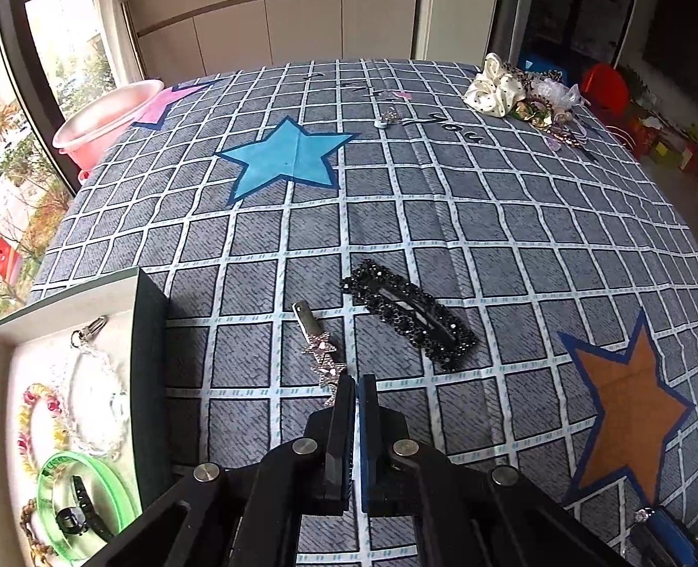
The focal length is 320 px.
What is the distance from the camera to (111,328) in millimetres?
164

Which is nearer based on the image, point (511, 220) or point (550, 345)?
point (550, 345)

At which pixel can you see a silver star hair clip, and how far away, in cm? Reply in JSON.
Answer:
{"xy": [318, 349], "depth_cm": 15.1}

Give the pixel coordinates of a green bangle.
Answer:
(82, 500)

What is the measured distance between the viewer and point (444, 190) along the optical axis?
224 millimetres

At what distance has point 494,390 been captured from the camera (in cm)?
14.4

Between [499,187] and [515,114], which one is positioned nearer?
[499,187]

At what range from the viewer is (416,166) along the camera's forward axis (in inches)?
9.53

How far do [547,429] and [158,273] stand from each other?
0.851 feet

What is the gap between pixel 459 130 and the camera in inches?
11.14

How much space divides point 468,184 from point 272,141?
0.590ft

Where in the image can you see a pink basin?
(106, 122)

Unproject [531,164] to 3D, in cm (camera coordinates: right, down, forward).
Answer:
(17.6, -12.0, 25.6)

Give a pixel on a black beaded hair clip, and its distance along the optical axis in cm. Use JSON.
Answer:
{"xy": [409, 319], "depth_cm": 16.5}

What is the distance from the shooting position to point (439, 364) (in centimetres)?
15.4

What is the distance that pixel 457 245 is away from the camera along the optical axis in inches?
7.72

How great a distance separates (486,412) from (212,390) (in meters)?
0.142

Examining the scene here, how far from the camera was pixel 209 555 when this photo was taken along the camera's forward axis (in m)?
0.039

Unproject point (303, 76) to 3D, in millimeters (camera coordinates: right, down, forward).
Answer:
(-65, -287, 367)

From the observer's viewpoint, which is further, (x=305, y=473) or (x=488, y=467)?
(x=488, y=467)

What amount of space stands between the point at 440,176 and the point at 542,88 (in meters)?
0.277
